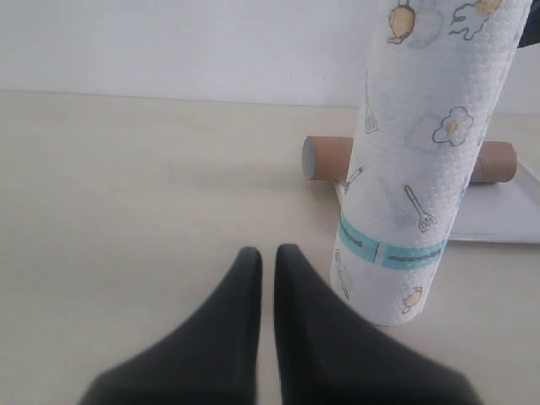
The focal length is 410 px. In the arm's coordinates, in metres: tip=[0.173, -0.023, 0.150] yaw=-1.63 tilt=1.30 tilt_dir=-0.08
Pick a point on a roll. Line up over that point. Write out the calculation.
Roll: pixel (422, 153)
Going straight down, the gripper lands: below the picture
Offset right in the picture: about 0.091 m
Offset up in the picture: about 0.133 m
Picture right, in the arm's axes = (cos(yaw), sin(yaw)) = (cos(-1.63), sin(-1.63)) = (-0.059, -0.998)
Picture up, in the arm's axes = (-sin(yaw), cos(yaw)) = (0.998, -0.059)
Move = offset right * picture right + offset up * picture up = 0.091 * (-0.059, -0.998) + 0.133 * (0.998, -0.059) = (0.127, -0.099) m
New position = tip + move = (0.173, -0.023) + (0.127, -0.099) = (0.300, -0.122) m
Distance to move = sqrt(0.127^2 + (-0.099)^2) = 0.161 m
Lined up already (within 0.02 m)? 0.161 >= 0.02, so no
